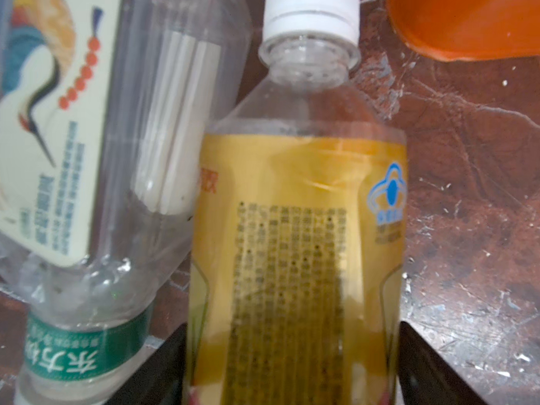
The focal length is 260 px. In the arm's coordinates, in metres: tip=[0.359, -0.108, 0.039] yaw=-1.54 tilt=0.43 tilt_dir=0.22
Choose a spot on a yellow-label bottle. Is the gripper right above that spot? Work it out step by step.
Yellow-label bottle: pixel (298, 221)
Spot straight below the gripper: (297, 299)
Error right in the image ~ 0.004 m
Error up in the image ~ 0.046 m
Image right, in the arm's axes = (cos(yaw), sin(yaw)) = (cos(-1.54), sin(-1.54)) = (0.031, -1.000)
Image up, in the arm's axes = (-sin(yaw), cos(yaw)) = (1.000, 0.031)
Move = error right * image right + error up * image up = 0.004 * (0.031, -1.000) + 0.046 * (1.000, 0.031) = (0.046, -0.003) m
Goal = tip + move = (0.359, -0.108) + (0.046, -0.003) = (0.405, -0.111) m
Length of the move = sqrt(0.046**2 + (-0.003)**2) = 0.046 m
Lined up (within 0.02 m)? 0.046 >= 0.02, so no
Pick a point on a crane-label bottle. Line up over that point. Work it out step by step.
Crane-label bottle: pixel (86, 141)
Spot straight below the gripper: (297, 299)
Error right in the image ~ -0.047 m
Error up in the image ~ 0.063 m
Image right, in the arm's axes = (cos(yaw), sin(yaw)) = (cos(-1.54), sin(-1.54)) = (0.031, -1.000)
Image up, in the arm's axes = (-sin(yaw), cos(yaw)) = (1.000, 0.031)
Move = error right * image right + error up * image up = -0.047 * (0.031, -1.000) + 0.063 * (1.000, 0.031) = (0.062, 0.049) m
Goal = tip + move = (0.359, -0.108) + (0.062, 0.049) = (0.421, -0.059) m
Length of the move = sqrt(0.062**2 + 0.049**2) = 0.079 m
Lined up already (within 0.02 m)? 0.079 >= 0.02, so no
